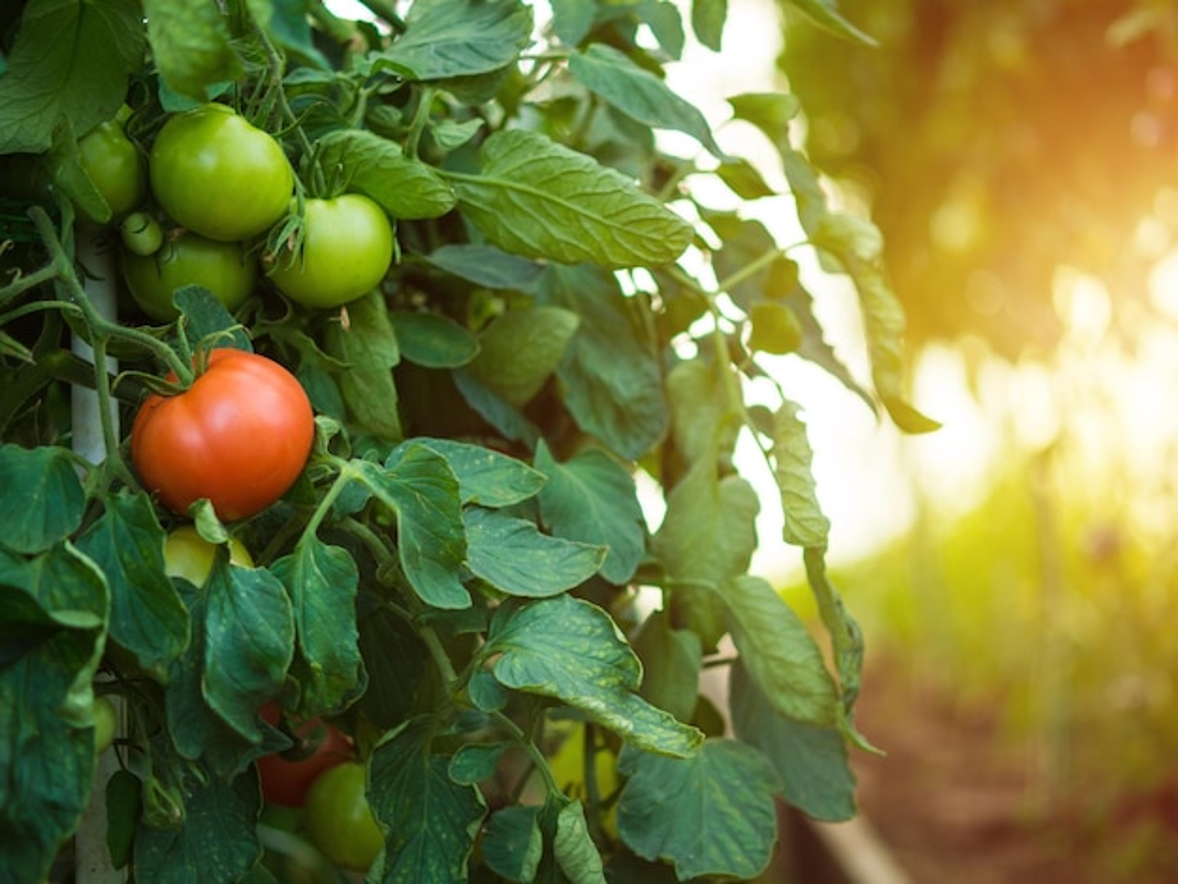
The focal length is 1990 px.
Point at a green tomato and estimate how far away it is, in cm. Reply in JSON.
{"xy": [219, 173], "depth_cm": 79.0}
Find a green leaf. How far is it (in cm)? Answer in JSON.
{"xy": [565, 205], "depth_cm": 86.8}
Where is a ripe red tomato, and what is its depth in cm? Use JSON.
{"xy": [226, 437], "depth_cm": 76.2}
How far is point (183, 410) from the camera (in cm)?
76.9
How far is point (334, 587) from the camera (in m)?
0.773
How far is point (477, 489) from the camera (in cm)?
81.9
